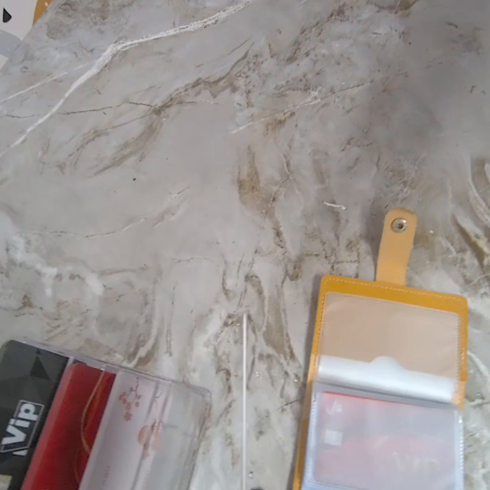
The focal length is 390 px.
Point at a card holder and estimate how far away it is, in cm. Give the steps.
Pixel: (380, 484)
Edge pixels: (309, 370), (464, 387)
Size in the image = √((464 − 309)² + (387 − 370)²) = 156 px
True size ≈ 10.2 cm
Distance = focal length × true size ÷ size in the image = 390 × 10.2 ÷ 156 = 25.5 cm
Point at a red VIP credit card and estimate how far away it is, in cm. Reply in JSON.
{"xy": [53, 478], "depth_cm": 23.1}
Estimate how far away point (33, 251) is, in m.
0.345
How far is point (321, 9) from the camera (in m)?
0.383
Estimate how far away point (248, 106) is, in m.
0.360
